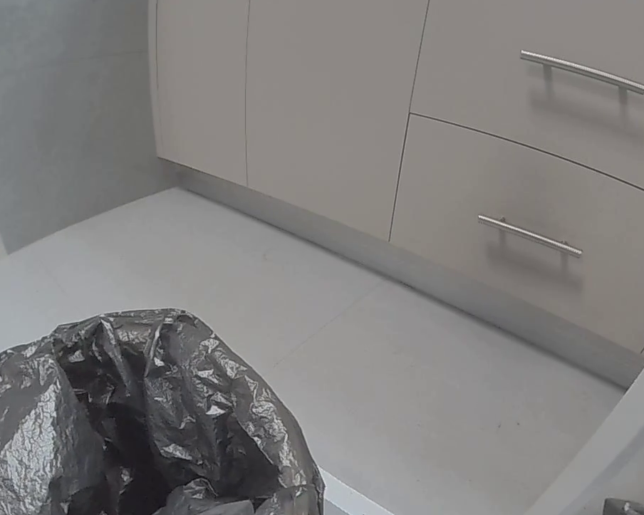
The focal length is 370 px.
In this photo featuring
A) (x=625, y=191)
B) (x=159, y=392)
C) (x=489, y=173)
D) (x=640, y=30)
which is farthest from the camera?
(x=489, y=173)

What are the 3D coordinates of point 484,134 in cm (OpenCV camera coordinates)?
(21.5, -17.7, 47.1)

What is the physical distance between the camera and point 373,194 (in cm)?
63.5

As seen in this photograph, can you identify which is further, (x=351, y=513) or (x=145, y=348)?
(x=351, y=513)

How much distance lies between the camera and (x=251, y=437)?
6.92 inches

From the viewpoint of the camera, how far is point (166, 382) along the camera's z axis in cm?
21.3

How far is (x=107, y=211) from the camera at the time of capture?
3.360ft

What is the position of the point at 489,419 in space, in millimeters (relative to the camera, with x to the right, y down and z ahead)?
(230, 226, 448)

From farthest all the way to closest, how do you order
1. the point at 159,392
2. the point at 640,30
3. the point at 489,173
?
the point at 489,173 > the point at 640,30 > the point at 159,392

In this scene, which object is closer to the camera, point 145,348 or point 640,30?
point 145,348

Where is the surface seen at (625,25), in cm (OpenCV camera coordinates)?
(31.9, -28.8, 30.1)

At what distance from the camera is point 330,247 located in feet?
2.779

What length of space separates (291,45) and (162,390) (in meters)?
0.618

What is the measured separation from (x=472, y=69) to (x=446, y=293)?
1.327 ft

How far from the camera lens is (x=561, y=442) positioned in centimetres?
40.1

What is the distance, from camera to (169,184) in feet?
3.784

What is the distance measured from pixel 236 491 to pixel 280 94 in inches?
26.24

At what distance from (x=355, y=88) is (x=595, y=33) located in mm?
359

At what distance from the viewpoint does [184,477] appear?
0.198 metres

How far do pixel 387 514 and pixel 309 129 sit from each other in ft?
2.030

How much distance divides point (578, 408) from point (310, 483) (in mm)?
519

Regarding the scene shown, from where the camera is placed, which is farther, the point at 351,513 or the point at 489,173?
the point at 489,173

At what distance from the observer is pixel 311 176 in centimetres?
71.5
